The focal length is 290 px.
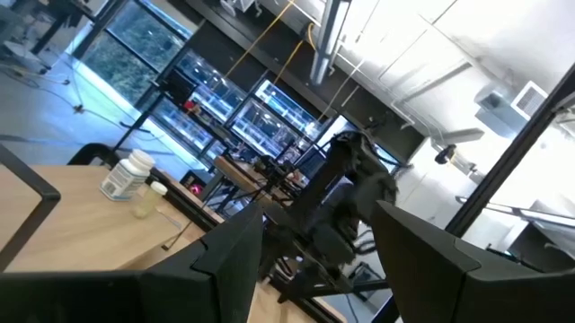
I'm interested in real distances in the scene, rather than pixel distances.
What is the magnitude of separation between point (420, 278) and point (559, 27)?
2.877 metres

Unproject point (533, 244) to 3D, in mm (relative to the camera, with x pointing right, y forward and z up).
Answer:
(3176, 3765, -1049)

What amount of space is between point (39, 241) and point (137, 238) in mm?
132

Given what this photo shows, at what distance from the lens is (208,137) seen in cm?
383.7

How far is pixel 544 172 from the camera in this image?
3.059m

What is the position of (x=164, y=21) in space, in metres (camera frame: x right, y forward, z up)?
(-1.739, 3.995, 1.987)

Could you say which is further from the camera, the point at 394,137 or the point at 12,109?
the point at 394,137

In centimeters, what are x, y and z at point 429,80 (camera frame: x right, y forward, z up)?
(162.5, 339.5, 98.9)

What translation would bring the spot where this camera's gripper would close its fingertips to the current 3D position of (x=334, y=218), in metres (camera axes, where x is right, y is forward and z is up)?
(0.055, 0.322, -0.061)

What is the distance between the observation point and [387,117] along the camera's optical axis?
4.353m

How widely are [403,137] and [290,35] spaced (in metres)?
2.264

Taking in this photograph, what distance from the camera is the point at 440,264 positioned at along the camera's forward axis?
65 millimetres

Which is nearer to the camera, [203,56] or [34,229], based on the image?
[34,229]

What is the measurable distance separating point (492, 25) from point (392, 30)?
1.023 metres

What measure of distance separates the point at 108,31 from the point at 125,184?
4.492 metres

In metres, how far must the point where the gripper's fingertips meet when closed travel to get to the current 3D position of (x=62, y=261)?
0.312

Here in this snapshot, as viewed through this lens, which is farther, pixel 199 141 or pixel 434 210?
pixel 434 210

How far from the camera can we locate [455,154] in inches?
157.26

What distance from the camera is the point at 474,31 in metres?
2.469

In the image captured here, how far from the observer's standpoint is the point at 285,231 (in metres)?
0.424

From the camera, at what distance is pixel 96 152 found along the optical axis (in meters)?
0.619

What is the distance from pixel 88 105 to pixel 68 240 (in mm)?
3791

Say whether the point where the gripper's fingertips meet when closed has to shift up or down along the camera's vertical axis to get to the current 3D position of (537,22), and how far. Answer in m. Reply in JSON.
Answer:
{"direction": "up", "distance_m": 1.045}

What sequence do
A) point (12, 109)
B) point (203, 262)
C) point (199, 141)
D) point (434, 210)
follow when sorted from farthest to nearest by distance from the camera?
point (434, 210) > point (199, 141) > point (12, 109) > point (203, 262)

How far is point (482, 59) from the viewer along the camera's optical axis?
2641 mm

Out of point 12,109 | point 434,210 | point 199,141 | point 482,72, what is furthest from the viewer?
point 434,210

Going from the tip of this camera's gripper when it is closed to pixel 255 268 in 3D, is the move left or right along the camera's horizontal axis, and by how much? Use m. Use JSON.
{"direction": "left", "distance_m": 0.021}
